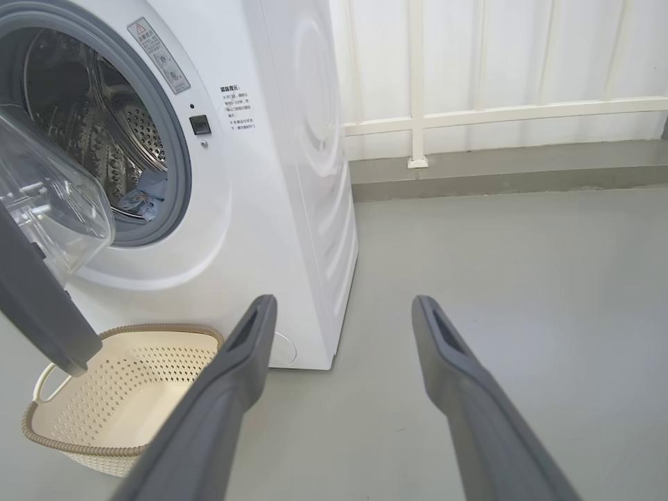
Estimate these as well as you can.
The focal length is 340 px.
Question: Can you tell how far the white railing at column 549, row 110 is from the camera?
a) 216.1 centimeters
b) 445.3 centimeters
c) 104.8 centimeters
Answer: c

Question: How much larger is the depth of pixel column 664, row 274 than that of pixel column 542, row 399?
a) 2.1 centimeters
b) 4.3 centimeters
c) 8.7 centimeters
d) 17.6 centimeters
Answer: d

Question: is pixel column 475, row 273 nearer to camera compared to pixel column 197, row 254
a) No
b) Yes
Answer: a

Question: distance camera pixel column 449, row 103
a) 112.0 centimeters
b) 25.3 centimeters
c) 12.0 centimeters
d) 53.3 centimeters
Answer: a

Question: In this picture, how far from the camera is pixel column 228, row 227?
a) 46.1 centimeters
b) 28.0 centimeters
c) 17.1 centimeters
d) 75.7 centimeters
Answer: a

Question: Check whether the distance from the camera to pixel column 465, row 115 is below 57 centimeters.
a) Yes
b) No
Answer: b

